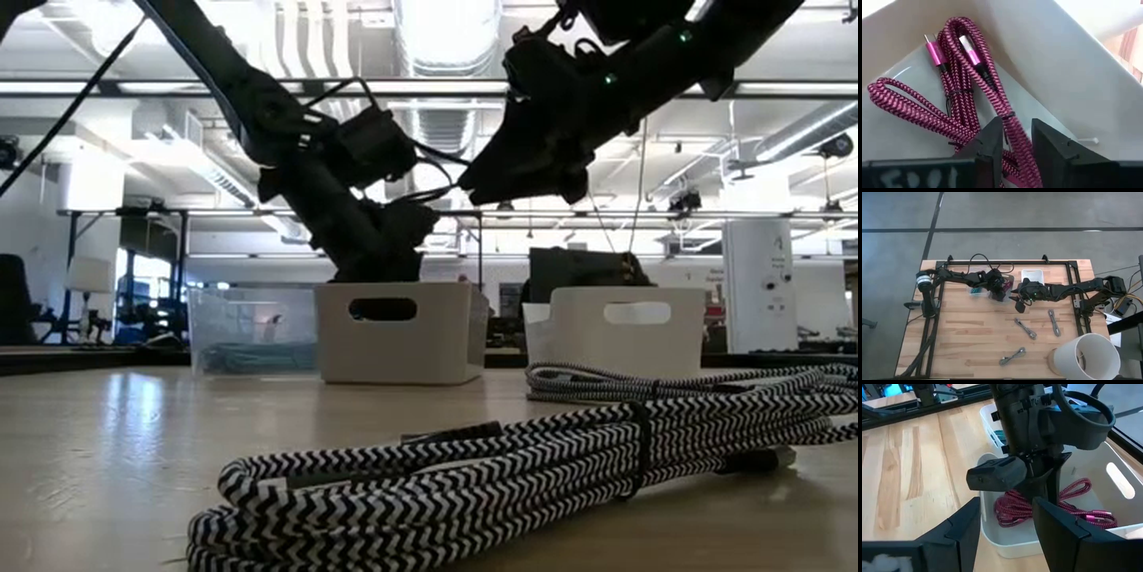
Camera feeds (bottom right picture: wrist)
Prompt: Tell me the sideways distance I'd have to cover to line up with the white bin at (1120, 495). [centimetres]
Response: right: 16.8 centimetres

Prompt: Given the gripper's current pointing direction, how far ahead of the fingertips is the white bin at (1120, 495)? [centimetres]
Response: 12.0 centimetres

